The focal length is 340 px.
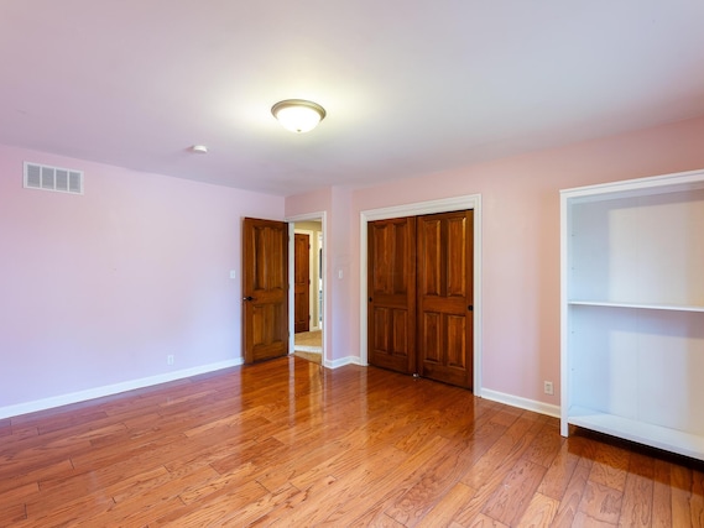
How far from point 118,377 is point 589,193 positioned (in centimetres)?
479

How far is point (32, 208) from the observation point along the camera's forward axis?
3.08m

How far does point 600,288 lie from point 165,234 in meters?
4.47

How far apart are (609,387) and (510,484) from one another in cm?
135

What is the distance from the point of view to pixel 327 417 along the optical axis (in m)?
3.03

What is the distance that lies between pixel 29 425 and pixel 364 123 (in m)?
3.77

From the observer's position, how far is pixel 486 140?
2.85 meters

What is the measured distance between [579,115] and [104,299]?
4.60 meters

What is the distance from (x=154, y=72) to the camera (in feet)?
5.96

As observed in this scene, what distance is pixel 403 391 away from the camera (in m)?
3.67

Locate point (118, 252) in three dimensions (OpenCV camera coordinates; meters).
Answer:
(-2.55, -0.12, 3.59)

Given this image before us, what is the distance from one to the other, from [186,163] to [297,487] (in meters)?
3.14

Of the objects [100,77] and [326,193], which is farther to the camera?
[326,193]

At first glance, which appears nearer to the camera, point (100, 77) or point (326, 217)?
point (100, 77)

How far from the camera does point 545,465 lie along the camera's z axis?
2.32m

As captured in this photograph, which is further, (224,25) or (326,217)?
(326,217)

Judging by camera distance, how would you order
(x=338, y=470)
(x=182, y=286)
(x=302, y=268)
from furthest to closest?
(x=302, y=268) > (x=182, y=286) > (x=338, y=470)

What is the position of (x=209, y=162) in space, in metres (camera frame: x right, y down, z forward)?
(-1.48, -1.05, 3.44)

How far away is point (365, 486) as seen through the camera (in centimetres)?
209

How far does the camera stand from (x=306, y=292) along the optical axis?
6830 mm

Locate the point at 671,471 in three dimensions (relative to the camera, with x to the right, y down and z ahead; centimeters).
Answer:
(209, 136, 225)

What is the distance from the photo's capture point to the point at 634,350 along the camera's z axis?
269 centimetres

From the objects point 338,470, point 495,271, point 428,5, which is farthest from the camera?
point 495,271
